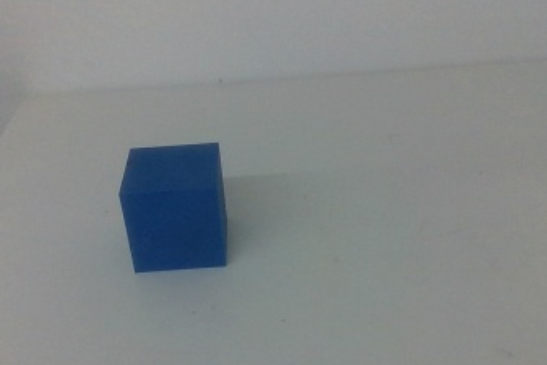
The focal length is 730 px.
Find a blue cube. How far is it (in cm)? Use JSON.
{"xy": [171, 192], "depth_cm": 36.6}
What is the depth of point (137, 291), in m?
0.384
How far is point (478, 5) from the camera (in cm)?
57.7
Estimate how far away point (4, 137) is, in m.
0.569
